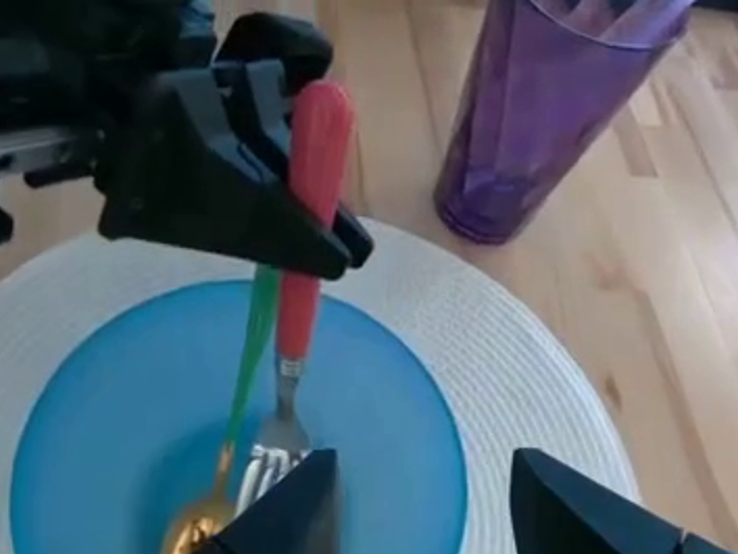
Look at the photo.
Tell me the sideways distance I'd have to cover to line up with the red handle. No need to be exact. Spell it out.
left twenty-six millimetres

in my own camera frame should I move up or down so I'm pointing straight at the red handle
up

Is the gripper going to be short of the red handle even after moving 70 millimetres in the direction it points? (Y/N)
Y

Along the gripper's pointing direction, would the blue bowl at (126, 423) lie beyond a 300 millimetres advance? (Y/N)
N

